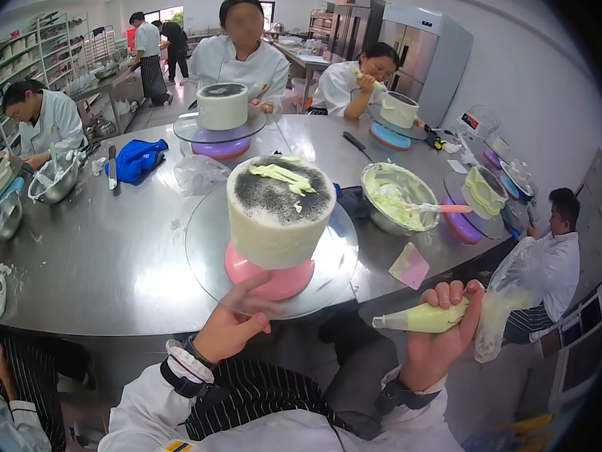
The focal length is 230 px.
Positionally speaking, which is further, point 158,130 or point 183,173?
point 158,130

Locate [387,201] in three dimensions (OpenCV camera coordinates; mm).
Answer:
(228, -64, 576)

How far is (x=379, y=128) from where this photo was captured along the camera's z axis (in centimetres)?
92.3

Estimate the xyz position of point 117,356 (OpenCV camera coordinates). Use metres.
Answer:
(-0.861, 0.632, 0.706)

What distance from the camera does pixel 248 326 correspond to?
27.4 centimetres

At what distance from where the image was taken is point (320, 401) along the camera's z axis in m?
0.472

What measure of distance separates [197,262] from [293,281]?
200mm

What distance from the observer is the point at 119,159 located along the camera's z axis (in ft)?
1.789

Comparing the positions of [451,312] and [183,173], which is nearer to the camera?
[451,312]

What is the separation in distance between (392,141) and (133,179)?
1.005 m

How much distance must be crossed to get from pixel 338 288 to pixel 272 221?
254 millimetres

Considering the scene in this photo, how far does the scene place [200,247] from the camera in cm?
45.4

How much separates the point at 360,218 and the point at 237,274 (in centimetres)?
34.6

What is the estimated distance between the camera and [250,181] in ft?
0.996

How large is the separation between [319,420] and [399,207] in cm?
50.4

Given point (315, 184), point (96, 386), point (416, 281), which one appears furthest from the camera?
point (96, 386)

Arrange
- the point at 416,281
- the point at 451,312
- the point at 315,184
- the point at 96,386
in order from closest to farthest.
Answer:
the point at 451,312 → the point at 315,184 → the point at 416,281 → the point at 96,386

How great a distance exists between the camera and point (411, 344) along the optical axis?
248 mm

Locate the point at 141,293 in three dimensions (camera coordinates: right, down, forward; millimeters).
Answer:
(-314, 136, 367)

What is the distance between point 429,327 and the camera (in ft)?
0.737

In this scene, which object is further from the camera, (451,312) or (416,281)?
(416,281)

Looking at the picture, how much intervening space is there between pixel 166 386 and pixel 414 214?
0.693m

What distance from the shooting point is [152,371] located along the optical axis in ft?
0.826
